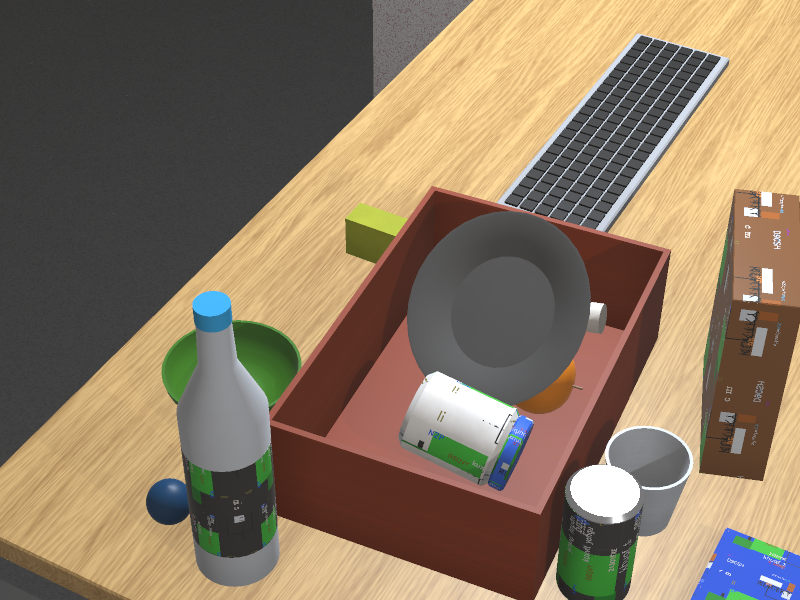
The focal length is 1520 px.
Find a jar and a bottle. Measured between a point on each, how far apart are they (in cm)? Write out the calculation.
Jar: pixel (465, 431), depth ~ 139.0 cm
Bottle: pixel (227, 455), depth ~ 124.2 cm
Gap in the image plane ~ 20.1 cm
Depth gap = 139.0 - 124.2 = 14.8 cm
Total distance = sqrt(gap in the image plane**2 + depth gap**2) = sqrt(20.1**2 + 14.8**2) = 25.0 cm
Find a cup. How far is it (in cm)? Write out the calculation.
Location: (653, 469)
Edge pixels: (634, 427), (672, 511)
Span in the image = sqrt((672 - 634)**2 + (511 - 427)**2) = 92 px
Physical span ~ 8.4 cm
Distance from the camera = focal length * physical span / span in the image = 1520 * 8.4 / 92 = 138.8 cm
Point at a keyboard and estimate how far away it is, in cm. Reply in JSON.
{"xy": [616, 134], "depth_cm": 185.2}
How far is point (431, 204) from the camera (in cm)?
159.7
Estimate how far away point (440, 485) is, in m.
1.290
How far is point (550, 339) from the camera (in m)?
1.454
